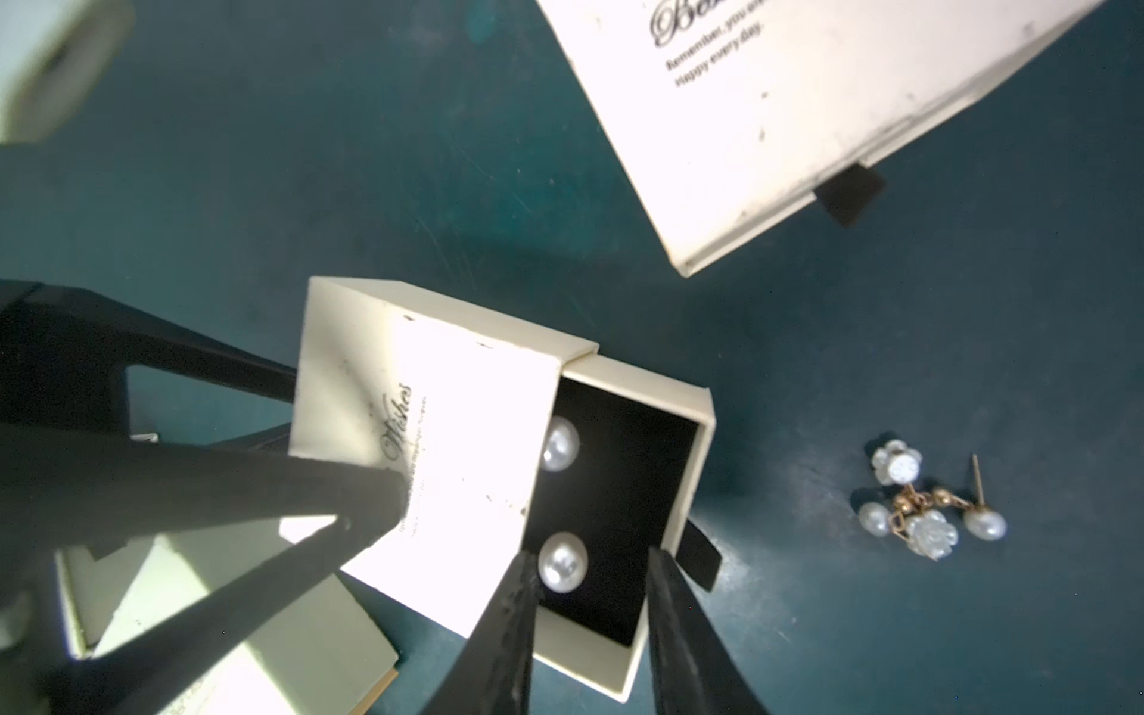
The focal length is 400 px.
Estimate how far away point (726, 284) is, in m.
0.119
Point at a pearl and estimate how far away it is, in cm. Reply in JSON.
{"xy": [562, 562], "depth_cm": 10.3}
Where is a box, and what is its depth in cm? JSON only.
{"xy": [435, 383], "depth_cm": 10.4}
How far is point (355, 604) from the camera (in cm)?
16.1
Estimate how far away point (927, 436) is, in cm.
10.8
